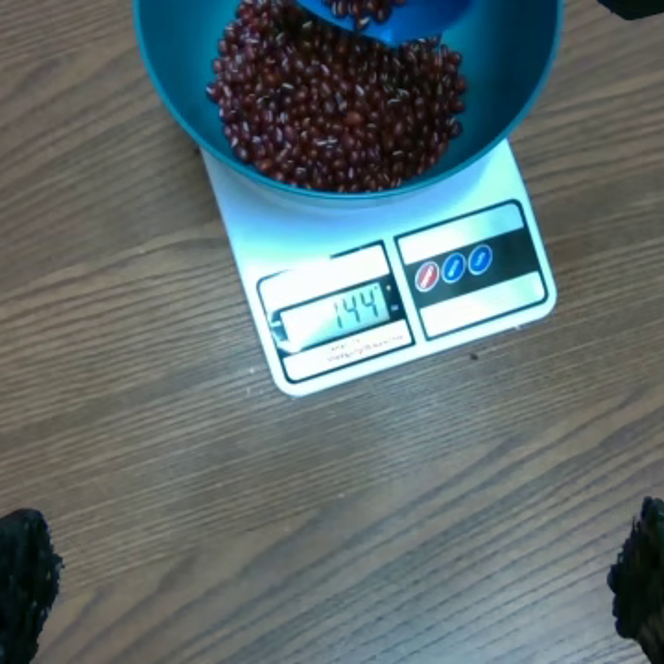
camera image wise should i go up or down to be aiming at the blue bowl at [504, 35] Answer: I'd say up.
Say whether the arm needs to shift left or right to align with the blue scoop at [410, 26]. Answer: Going by the photo, right.
tell me up or down in the wrist image to point at the blue scoop at [410, 26] Answer: Camera frame says up.
Along the tool's pointing axis, how far past the tip is the display? (in m) Answer: Around 0.206 meters forward.
How far apart are the jaw tips and the white scale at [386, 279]? (in m) Answer: Around 0.218 meters to the white scale.
